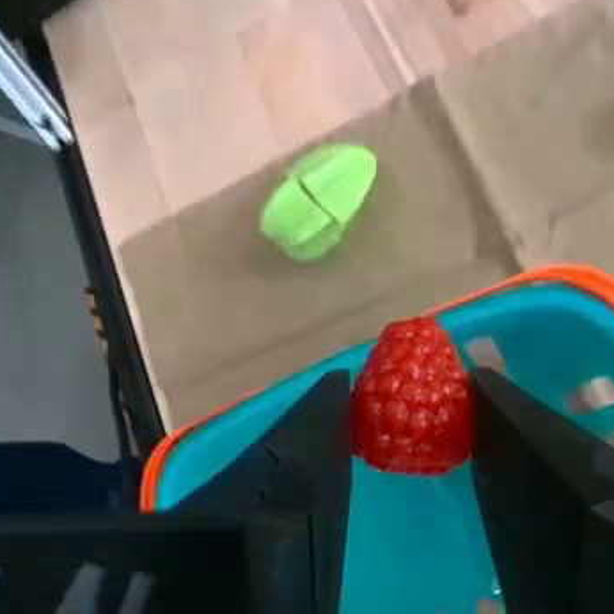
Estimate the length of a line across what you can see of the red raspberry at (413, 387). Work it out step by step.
Real size ≈ 2.8 cm
Endpoints: (413, 318), (413, 472)
Size in pixels = 472 - 318 = 154 px
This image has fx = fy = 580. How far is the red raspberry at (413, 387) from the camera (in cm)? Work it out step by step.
Depth = focal length × real size / size in pixels = 580 × 2.8 / 154 = 10.5 cm
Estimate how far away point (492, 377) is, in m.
0.102
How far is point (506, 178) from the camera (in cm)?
32.7
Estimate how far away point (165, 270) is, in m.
0.381
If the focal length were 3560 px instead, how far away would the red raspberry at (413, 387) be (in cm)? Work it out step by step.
Depth = focal length × real size / size in pixels = 3560 × 2.8 / 154 = 64.7 cm
